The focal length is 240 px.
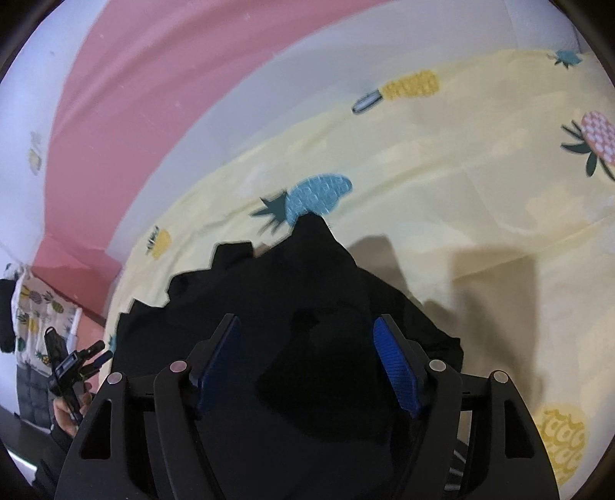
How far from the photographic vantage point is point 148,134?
43.9cm

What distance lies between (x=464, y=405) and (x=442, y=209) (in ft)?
0.650

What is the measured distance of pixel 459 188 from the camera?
20.4 cm

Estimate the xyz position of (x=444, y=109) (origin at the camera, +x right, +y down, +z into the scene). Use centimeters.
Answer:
(20.5, -22.0, 25.6)

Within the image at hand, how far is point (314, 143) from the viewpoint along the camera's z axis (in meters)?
0.379

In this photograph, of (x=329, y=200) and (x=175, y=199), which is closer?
(x=329, y=200)

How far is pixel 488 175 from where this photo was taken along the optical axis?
18.8cm

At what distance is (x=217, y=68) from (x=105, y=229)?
2.662 feet

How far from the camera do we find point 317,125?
39.9 centimetres

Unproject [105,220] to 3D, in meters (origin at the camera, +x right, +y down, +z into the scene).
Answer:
(-0.796, -0.150, 0.684)

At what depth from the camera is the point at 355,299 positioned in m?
0.156

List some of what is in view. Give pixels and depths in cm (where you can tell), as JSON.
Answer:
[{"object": "yellow sheet", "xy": [481, 173], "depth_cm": 19.4}, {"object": "patterned cloth", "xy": [35, 308]}]

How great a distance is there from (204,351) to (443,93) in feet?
1.451

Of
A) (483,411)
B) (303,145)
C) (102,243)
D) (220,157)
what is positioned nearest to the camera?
(483,411)

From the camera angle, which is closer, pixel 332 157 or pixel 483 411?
pixel 483 411

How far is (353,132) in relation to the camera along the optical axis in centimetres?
33.5

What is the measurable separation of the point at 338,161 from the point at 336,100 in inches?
7.52

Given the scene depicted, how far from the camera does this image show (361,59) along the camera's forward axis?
319 millimetres
